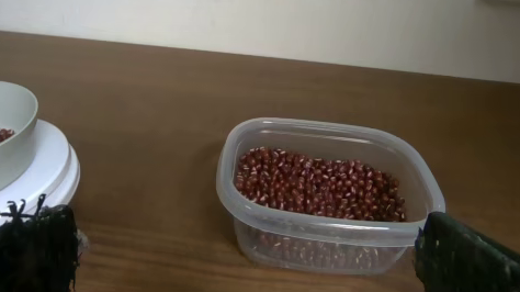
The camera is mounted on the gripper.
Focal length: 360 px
Question: I'd like to know the width of the bowl located at 289,239.
Answer: I'd say 15.8 centimetres.

Question: How far does the bowl located at 289,239 lie from the point of view of this shot?
Answer: It's roughly 24.1 centimetres from the lens.

